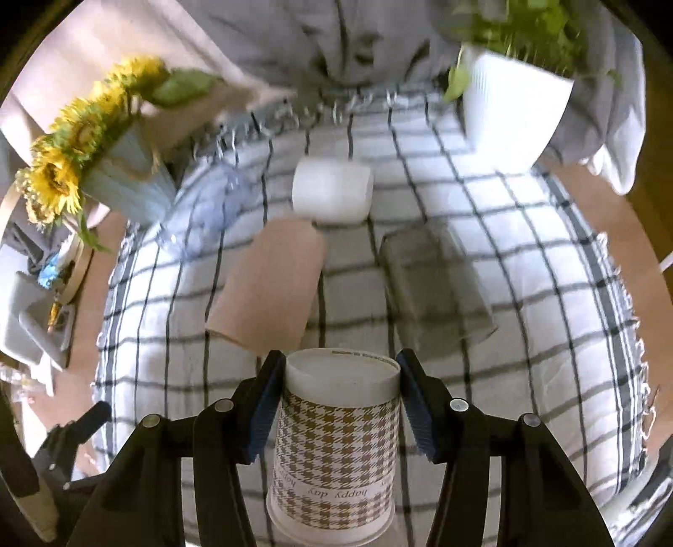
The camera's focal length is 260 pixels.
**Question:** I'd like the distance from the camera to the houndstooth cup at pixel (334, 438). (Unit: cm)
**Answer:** 8.1cm.

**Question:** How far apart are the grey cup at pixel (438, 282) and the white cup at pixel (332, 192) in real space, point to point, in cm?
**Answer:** 12.3cm.

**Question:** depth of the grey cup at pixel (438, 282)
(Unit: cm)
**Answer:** 21.8cm.

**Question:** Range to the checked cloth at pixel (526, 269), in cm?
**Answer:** 20.4cm.

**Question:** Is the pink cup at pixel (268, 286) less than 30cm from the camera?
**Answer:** Yes.

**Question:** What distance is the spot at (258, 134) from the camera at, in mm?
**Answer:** 364mm.

